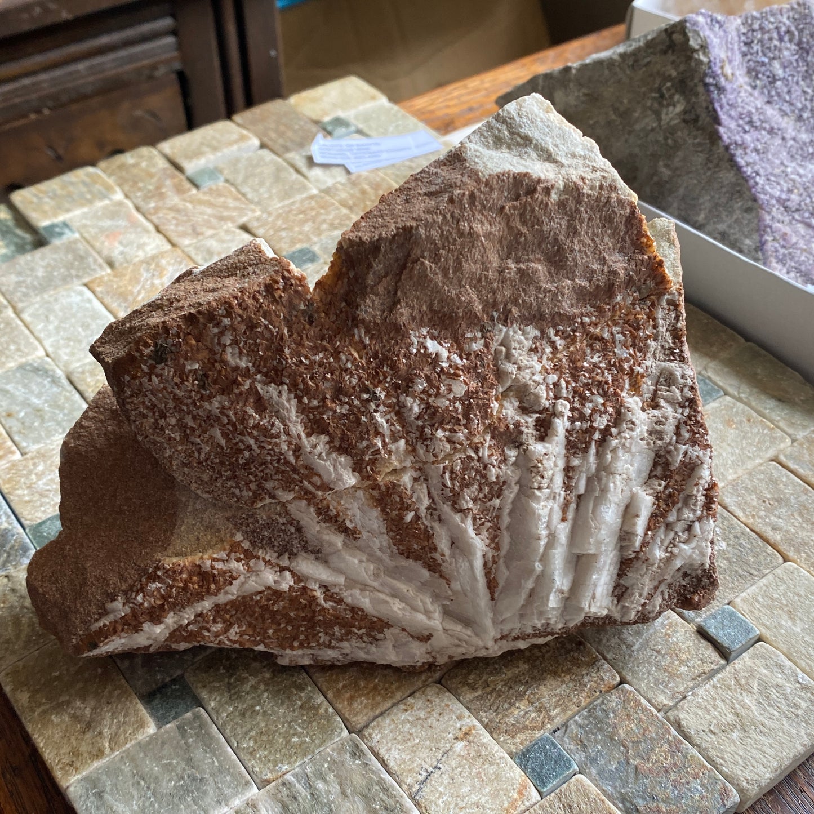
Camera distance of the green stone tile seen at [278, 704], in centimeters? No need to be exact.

Approximately 53 centimeters.

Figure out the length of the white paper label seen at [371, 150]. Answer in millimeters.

70 millimeters, roughly.

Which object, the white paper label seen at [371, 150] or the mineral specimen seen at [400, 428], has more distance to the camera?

It's the white paper label.

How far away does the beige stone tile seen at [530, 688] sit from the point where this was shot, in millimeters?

I'd say 533 millimeters.

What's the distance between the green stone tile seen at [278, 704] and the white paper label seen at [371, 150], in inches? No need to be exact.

It's about 15 inches.

